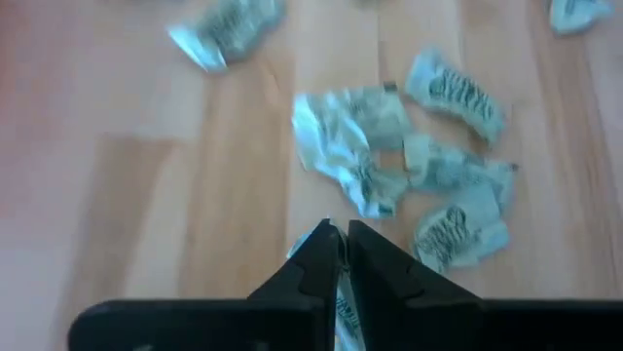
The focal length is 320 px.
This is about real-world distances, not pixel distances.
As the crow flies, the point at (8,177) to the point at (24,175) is 6mm.
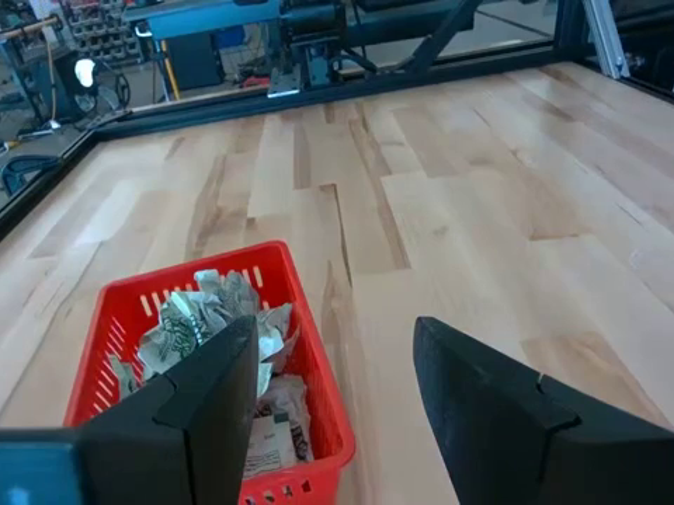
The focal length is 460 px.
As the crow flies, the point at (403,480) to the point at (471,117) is 331mm.
